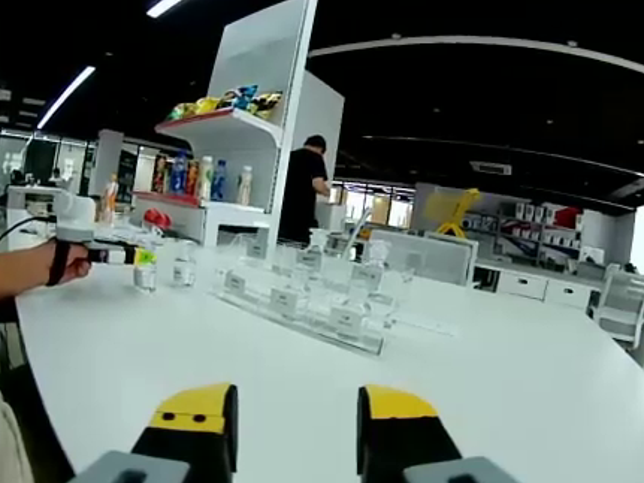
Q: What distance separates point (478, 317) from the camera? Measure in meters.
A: 0.687 meters
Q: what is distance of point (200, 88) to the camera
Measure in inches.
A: 160.7 inches
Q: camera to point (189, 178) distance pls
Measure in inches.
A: 51.0 inches
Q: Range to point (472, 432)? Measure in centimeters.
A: 25.0 centimeters
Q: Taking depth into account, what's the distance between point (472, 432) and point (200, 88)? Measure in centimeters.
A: 496.4 centimeters
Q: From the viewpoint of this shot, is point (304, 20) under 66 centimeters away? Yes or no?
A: no
